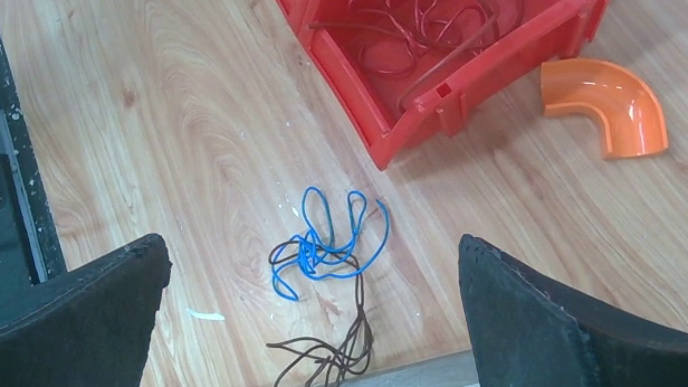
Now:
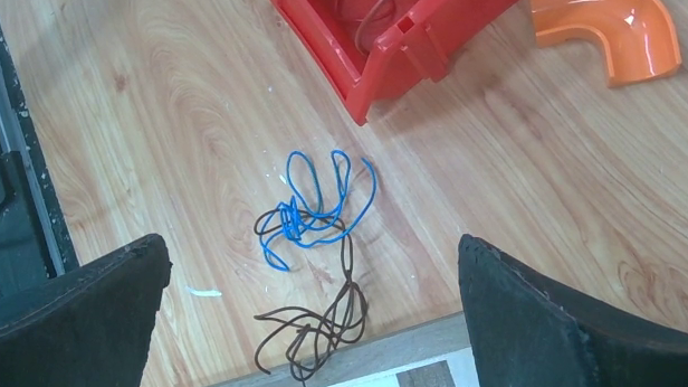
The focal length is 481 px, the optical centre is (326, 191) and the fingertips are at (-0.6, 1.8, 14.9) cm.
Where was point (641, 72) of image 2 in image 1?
[634, 150]
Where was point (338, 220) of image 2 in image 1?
[351, 256]
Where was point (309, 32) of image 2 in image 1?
[338, 78]
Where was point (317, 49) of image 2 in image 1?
[344, 95]
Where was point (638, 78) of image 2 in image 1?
[630, 155]
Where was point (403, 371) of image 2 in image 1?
out of view
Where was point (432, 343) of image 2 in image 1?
[437, 379]
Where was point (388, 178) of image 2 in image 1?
[399, 220]
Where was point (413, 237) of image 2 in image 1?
[420, 277]
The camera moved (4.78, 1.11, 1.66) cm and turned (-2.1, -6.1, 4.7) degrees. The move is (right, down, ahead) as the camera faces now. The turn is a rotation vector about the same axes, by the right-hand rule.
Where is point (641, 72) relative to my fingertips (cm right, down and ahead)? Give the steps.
Match in image 1: (634, 150)
Lens distortion: small
Corrected for the turn = (634, 150) rotated by (2.1, 6.1, -4.7) degrees = (708, 99)
Shift in x = 708 - 641 = 67 px
Pixels from centre = 708 - 326 = 382 px
Depth = (focal length * move right - pixels from centre * move ahead) / shift = (481 * 4.78 - 382 * 1.66) / 67 = (2299.18 - 634.12) / 67 = 1665.06 / 67 = 24.9 cm
Right of the camera ~ 16.5 cm
Down from the camera ~ -6.2 cm
From the fingertips = (right, down, depth) - fingertips = (16.5, -6.2, 24.9) - (-0.6, 1.8, 14.9) = (17.1, -8.0, 10.0) cm
Between the fingers? no
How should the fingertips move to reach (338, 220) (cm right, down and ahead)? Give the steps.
Match in image 1: (351, 256)
Lens distortion: small
Corrected for the turn = (351, 256) rotated by (2.1, 6.1, -4.7) degrees = (407, 234)
Shift in x = 407 - 338 = 69 px
Pixels from centre = 407 - 326 = 81 px
Depth = (focal length * move right - pixels from centre * move ahead) / shift = (481 * 4.78 - 81 * 1.66) / 69 = (2299.18 - 134.46) / 69 = 2164.72 / 69 = 31.4 cm
Right of the camera = (x - centre x) * depth / focal length = (338 - 326) * 31.4 / 481 = 0.8 cm
Down from the camera = (y - centre y) * depth / focal length = (220 - 191) * 31.4 / 481 = 1.9 cm
From the fingertips = (right, down, depth) - fingertips = (0.8, 1.9, 31.4) - (-0.6, 1.8, 14.9) = (1.4, 0.1, 16.5) cm
Between the fingers? no
